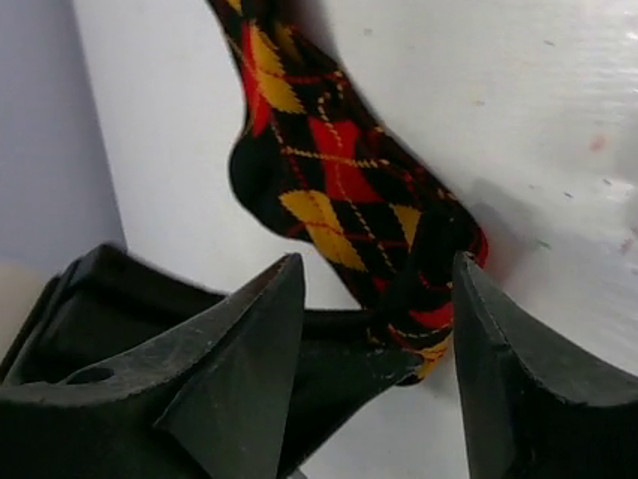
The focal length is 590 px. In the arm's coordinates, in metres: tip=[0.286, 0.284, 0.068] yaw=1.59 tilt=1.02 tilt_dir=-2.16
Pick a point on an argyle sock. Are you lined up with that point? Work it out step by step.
Argyle sock: at (319, 172)
Spot straight below the gripper: (529, 219)
Error right in the picture ≈ -0.100 m
Error up in the picture ≈ -0.008 m (as if seen from straight overhead; perspective puts the point's pixel above the landing spot)
Picture right, in the arm's axes = (cos(yaw), sin(yaw)) = (cos(1.59), sin(1.59)) = (-0.019, 1.000)
Picture up, in the arm's axes = (-sin(yaw), cos(yaw)) = (-1.000, -0.019)
Move = error right * picture right + error up * picture up = -0.100 * (-0.019, 1.000) + (-0.008) * (-1.000, -0.019) = (0.010, -0.100) m
Target = tip + move = (0.286, 0.284) + (0.010, -0.100) = (0.296, 0.184) m
Distance to move = sqrt(0.010^2 + (-0.100)^2) = 0.100 m
Lined up (within 0.02 m)? 0.100 >= 0.02, so no
